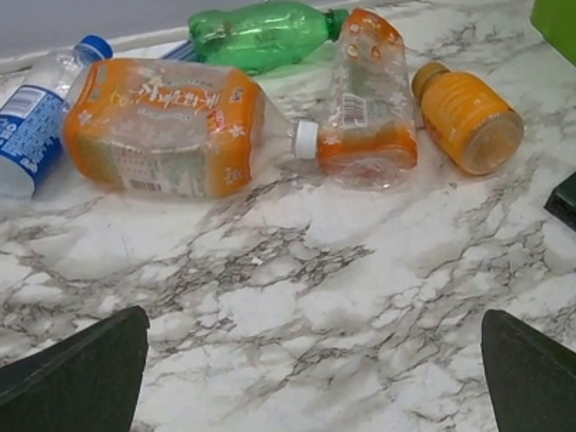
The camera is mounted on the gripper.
Could you work out how far sideways the hand has to go to line up with the label @ column 22, row 133?
A. 24.1 centimetres to the right
B. 24.1 centimetres to the left
B
Left/right offset of the bottle @ column 469, row 119 with respect to the end effector?
A. 11.3 centimetres to the left
B. 11.3 centimetres to the right
B
Is the label @ column 22, row 133 still farther away than 37 centimetres along the line the tool tip is pointing?
A. Yes
B. No
B
Along the gripper's forward direction, how far do the fingertips have left to the bottle @ column 469, row 119?
A. 13.5 centimetres
B. 29.5 centimetres
B
